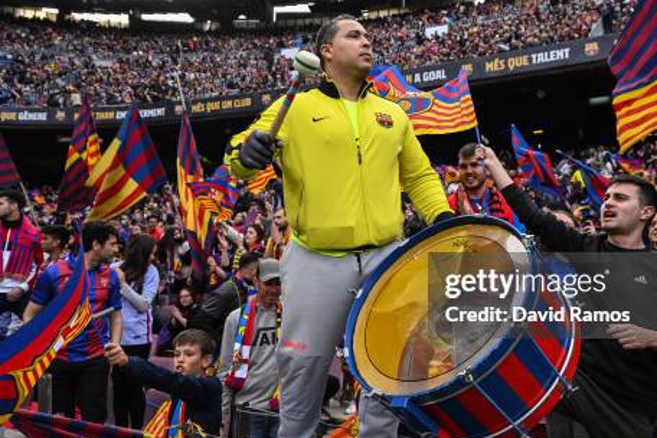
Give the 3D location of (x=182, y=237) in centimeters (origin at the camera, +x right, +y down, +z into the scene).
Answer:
(-229, 28, 1141)

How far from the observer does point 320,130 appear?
8.73 ft

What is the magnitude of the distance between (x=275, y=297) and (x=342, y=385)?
4.13 feet

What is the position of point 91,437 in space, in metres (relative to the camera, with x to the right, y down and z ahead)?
(-1.18, 1.09, 3.67)

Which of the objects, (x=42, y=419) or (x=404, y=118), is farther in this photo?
(x=42, y=419)

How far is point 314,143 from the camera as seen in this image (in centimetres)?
266

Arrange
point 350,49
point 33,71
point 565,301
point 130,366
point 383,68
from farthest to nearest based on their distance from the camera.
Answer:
point 33,71
point 383,68
point 130,366
point 350,49
point 565,301

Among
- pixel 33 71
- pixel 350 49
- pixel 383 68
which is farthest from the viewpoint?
pixel 33 71

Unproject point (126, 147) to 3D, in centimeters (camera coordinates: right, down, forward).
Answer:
(-279, -99, 1003)

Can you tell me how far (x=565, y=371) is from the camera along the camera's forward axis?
7.53ft

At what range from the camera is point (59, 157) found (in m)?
35.2

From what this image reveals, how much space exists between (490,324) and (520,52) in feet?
67.5

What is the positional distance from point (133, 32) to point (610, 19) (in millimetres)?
28153

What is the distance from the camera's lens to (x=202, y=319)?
583 cm

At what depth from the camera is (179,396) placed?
3.91m

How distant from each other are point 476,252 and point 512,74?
20358mm

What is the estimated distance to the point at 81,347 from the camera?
16.2ft

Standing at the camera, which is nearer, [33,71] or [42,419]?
[42,419]

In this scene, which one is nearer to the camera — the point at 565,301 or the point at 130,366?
the point at 565,301

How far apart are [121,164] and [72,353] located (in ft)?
17.7

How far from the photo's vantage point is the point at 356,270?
2606mm

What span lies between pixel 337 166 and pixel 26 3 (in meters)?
42.4

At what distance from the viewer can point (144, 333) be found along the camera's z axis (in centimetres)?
581
